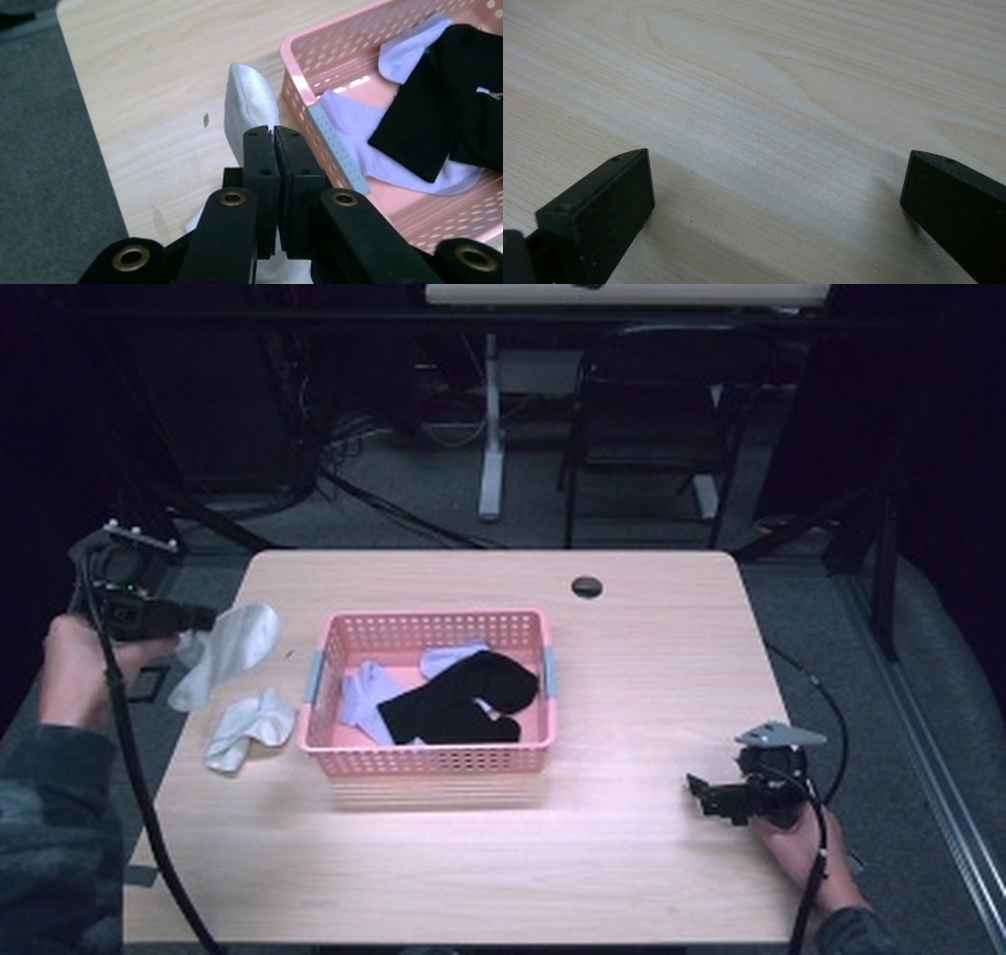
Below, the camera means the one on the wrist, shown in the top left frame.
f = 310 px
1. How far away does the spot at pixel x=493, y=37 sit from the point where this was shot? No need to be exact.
36cm
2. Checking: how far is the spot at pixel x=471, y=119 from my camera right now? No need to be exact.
31cm
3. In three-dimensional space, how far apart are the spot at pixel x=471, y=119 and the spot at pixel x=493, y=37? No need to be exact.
12cm
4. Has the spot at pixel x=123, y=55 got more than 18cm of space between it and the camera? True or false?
true
